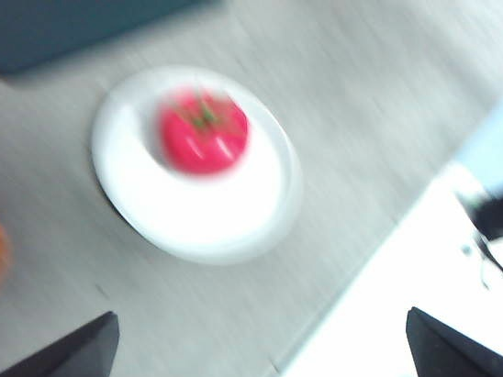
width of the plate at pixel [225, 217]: 20.9 centimetres.
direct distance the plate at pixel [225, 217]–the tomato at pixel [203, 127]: 8.7 centimetres.
